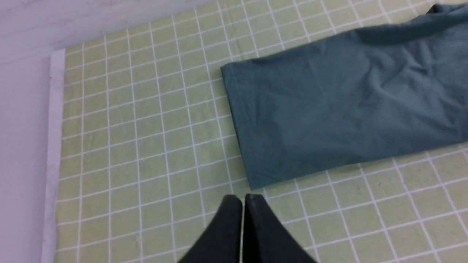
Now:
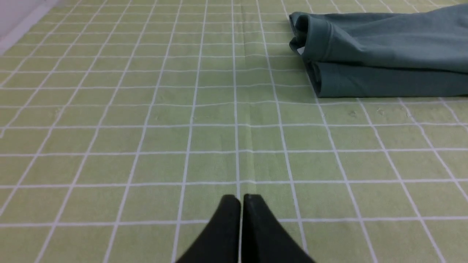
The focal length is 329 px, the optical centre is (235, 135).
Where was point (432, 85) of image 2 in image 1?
[419, 149]
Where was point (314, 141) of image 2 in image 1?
[333, 229]
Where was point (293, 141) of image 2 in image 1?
[319, 233]
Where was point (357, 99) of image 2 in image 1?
[360, 170]
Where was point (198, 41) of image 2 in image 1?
[213, 115]
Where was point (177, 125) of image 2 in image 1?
hidden
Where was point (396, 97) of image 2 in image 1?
[391, 161]
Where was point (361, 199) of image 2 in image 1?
out of view
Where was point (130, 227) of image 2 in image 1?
out of view
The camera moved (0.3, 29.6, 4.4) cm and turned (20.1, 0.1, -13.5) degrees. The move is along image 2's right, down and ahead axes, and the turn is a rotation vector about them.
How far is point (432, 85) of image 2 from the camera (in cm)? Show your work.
In image 1: (419, 149)
Lens distortion: small
Corrected for the turn = (419, 149) rotated by (-20.1, -0.1, 13.5) degrees = (414, 320)
Disparity in y = 320 - 85 = 235 px
Pixels from centre = 320 - 135 = 185 px
Depth = (focal length * move down - pixels from centre * move ahead) / disparity = (329 * 29.6 - 185 * 4.4) / 235 = (9738.4 - 814) / 235 = 8924.4 / 235 = 38.0 cm
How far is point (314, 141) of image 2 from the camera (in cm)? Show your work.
In image 1: (333, 229)
Lens distortion: small
Corrected for the turn = (333, 229) rotated by (-20.1, -0.1, 13.5) degrees = (307, 400)
Disparity in y = 400 - 141 = 259 px
Pixels from centre = 400 - 135 = 265 px
Depth = (focal length * move down - pixels from centre * move ahead) / disparity = (329 * 29.6 - 265 * 4.4) / 259 = (9738.4 - 1166) / 259 = 8572.4 / 259 = 33.1 cm
